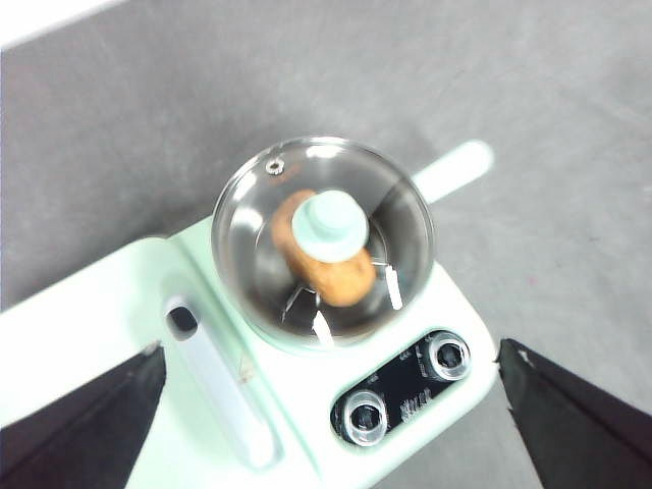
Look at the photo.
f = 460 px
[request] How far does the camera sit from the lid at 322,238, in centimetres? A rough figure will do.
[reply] 29 cm
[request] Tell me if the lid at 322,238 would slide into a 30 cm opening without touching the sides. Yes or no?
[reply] yes
